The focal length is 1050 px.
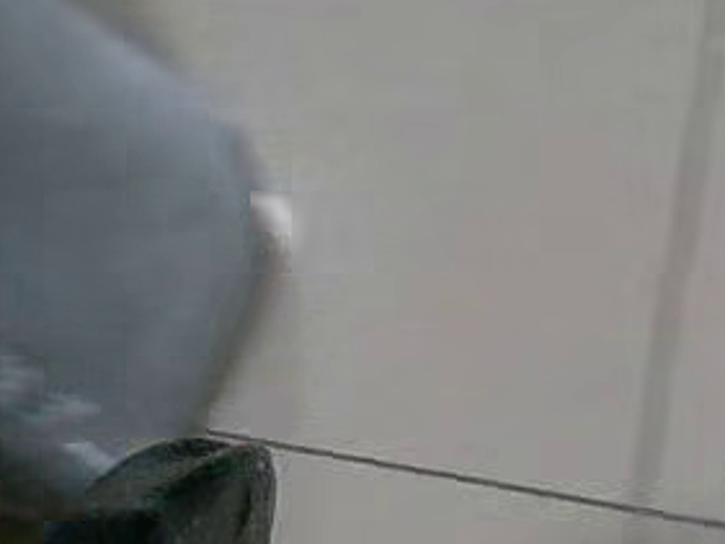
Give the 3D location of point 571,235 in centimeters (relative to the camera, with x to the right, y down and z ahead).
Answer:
(12.1, -2.1, 60.4)

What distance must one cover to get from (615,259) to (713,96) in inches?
4.89

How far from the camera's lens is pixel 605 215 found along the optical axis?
0.606 meters

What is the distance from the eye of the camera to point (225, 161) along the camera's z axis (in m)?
0.629

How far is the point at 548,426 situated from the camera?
0.559 metres

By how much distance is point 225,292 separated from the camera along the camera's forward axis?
0.604m

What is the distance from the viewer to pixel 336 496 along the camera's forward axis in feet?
1.855

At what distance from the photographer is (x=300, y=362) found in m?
0.599

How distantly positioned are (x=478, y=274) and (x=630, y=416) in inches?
4.74

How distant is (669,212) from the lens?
0.599m

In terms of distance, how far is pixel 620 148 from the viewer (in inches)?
24.49

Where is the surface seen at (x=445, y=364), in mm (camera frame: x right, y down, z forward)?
(46, 52, 584)

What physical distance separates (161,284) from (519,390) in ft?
0.638

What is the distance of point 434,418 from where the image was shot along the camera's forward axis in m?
0.572

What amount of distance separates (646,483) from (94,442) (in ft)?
0.927

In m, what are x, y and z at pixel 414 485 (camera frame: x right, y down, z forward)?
(0.028, 0.115, 0.560)
